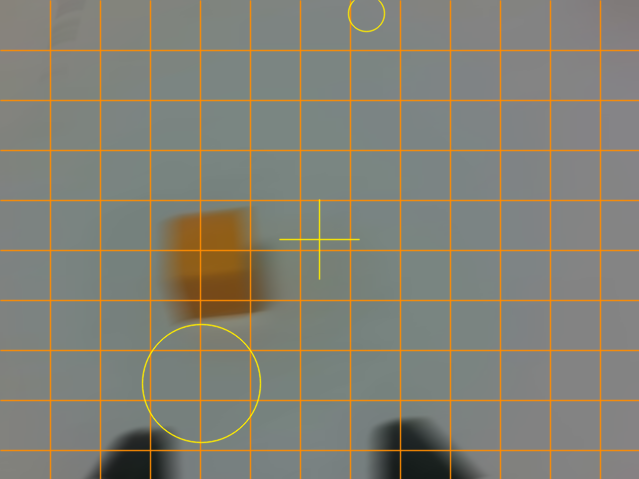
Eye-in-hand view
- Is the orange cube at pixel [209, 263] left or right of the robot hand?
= left
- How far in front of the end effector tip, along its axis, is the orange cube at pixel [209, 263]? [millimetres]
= 261
